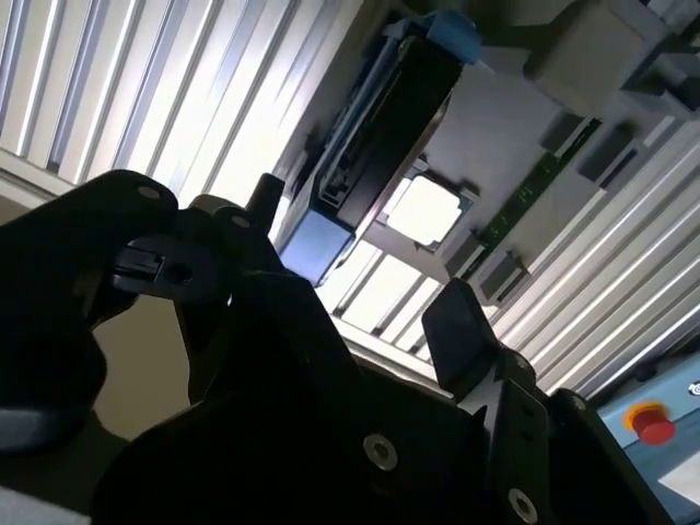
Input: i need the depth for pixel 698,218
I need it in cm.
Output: about 32.7 cm
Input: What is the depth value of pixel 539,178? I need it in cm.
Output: about 28.9 cm
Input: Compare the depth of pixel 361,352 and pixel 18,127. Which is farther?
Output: pixel 361,352
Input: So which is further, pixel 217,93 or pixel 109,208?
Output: pixel 217,93
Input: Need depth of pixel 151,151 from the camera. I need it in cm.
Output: about 30.1 cm
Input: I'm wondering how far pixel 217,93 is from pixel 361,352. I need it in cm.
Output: about 23.9 cm
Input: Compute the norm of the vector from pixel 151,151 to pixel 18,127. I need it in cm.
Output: about 9.0 cm
